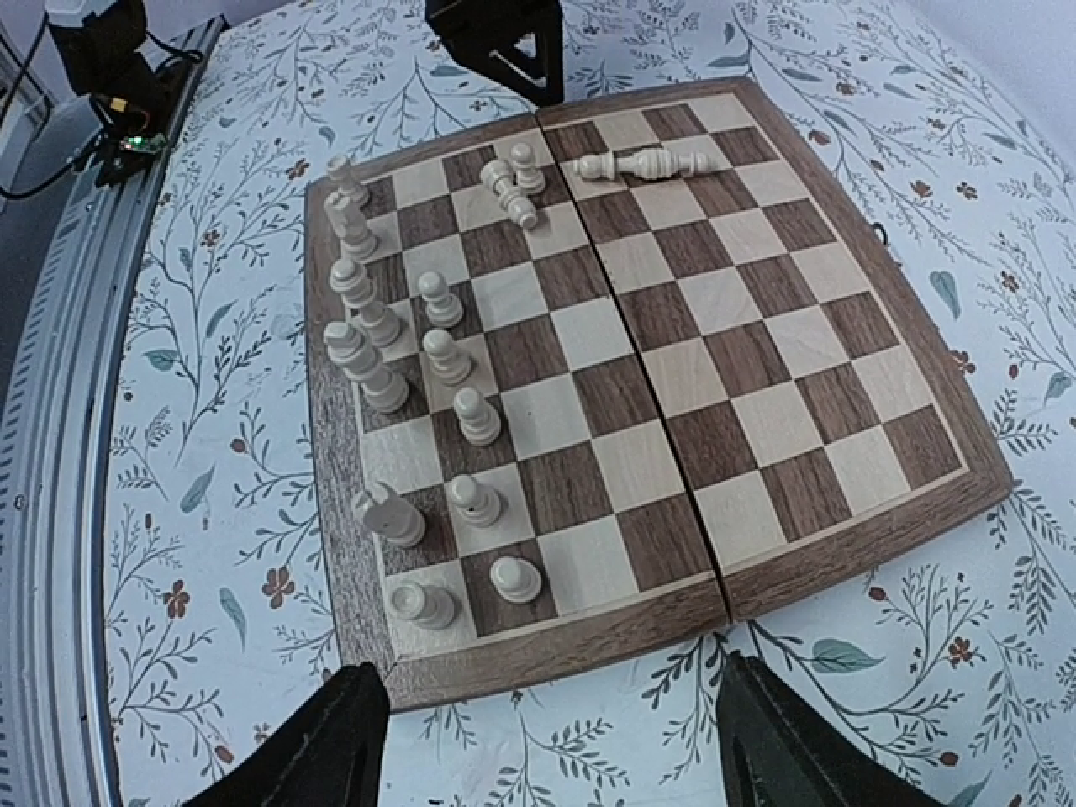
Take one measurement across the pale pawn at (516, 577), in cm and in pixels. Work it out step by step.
Real size ≈ 1.5 cm
Edges: (500, 594), (531, 563)
Size in the image = √((531 − 500)² + (594 − 563)²) = 44 px
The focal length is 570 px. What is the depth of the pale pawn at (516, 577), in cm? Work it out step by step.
Distance = focal length × real size ÷ size in the image = 570 × 1.5 ÷ 44 = 19.4 cm
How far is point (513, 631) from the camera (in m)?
0.192
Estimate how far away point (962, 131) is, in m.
0.310
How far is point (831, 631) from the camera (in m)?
0.199
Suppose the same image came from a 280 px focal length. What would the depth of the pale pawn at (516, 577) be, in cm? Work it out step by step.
Distance = focal length × real size ÷ size in the image = 280 × 1.5 ÷ 44 = 9.5 cm
